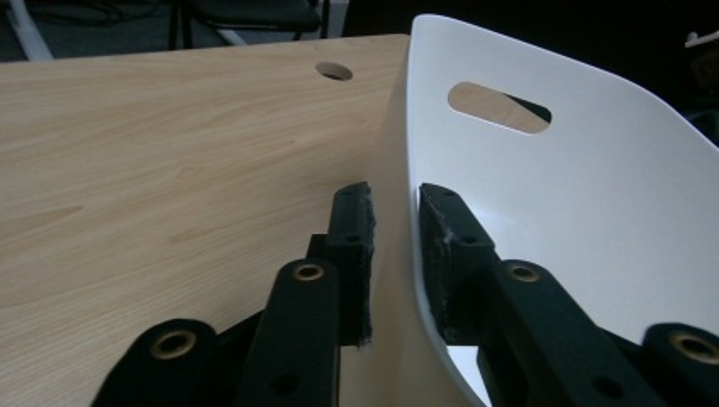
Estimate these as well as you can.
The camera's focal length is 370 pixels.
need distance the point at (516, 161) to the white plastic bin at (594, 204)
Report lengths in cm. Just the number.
5.9
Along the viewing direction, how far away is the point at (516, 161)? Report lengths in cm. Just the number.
27.5
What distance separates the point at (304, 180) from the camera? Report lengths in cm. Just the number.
31.8
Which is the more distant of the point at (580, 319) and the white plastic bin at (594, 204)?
white plastic bin at (594, 204)
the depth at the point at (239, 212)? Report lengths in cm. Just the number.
27.4
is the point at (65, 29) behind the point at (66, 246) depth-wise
yes
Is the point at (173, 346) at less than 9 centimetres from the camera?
yes
